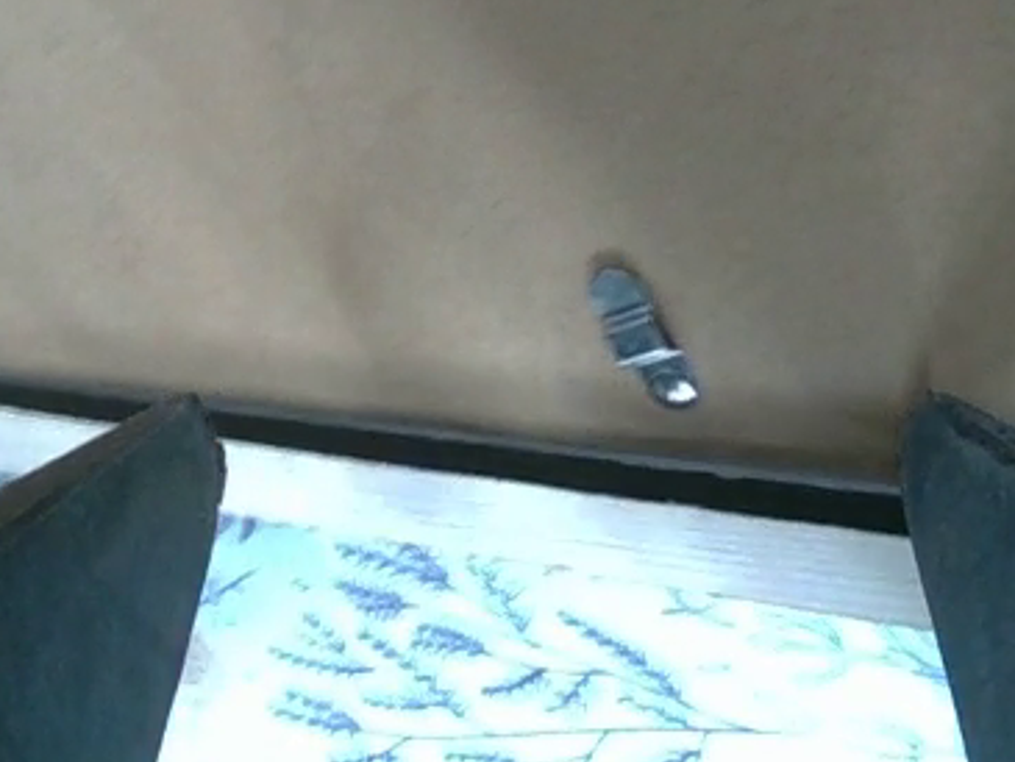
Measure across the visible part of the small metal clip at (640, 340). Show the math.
Physical span ≈ 2.2 cm
Endpoints: (598, 268), (679, 408)
Span in pixels = sqrt((679 - 598)^2 + (408 - 268)^2) = 162 px
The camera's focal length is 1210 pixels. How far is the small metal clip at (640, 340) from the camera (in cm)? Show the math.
Distance from the camera = focal length * physical span / span in pixels = 1210 * 2.2 / 162 = 16.4 cm
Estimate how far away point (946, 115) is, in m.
0.131
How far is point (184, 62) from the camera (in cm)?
16.8
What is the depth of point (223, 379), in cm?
20.0
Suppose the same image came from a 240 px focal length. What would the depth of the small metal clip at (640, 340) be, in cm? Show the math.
Distance from the camera = focal length * physical span / span in pixels = 240 * 2.2 / 162 = 3.3 cm
